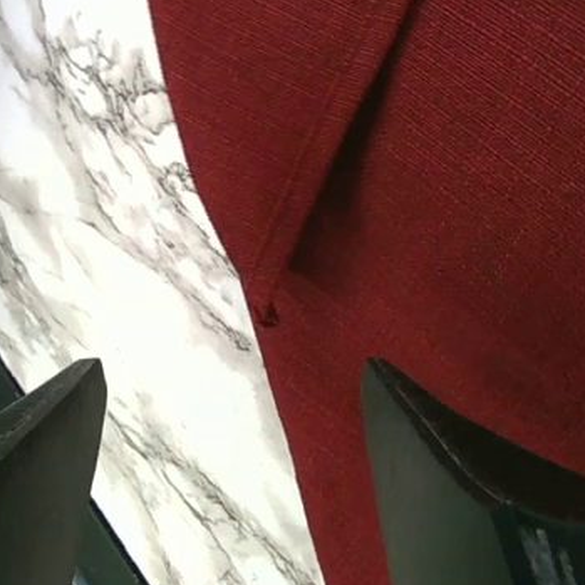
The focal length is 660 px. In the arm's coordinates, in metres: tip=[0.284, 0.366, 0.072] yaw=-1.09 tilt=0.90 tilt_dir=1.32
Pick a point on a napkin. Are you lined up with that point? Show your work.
Napkin: pixel (523, 134)
Spot straight below the gripper: (365, 310)
Offset right in the image ~ 0.040 m
Offset up in the image ~ 0.051 m
Image right, in the arm's axes = (cos(yaw), sin(yaw)) = (cos(-1.09), sin(-1.09)) = (0.462, -0.887)
Image up, in the arm's axes = (-sin(yaw), cos(yaw)) = (0.887, 0.462)
Move = offset right * image right + offset up * image up = 0.040 * (0.462, -0.887) + 0.051 * (0.887, 0.462) = (0.064, -0.012) m
New position = tip + move = (0.284, 0.366) + (0.064, -0.012) = (0.348, 0.354) m
Distance to move = sqrt(0.064**2 + (-0.012)**2) = 0.065 m
Lined up (within 0.02 m)? 0.065 >= 0.02, so no
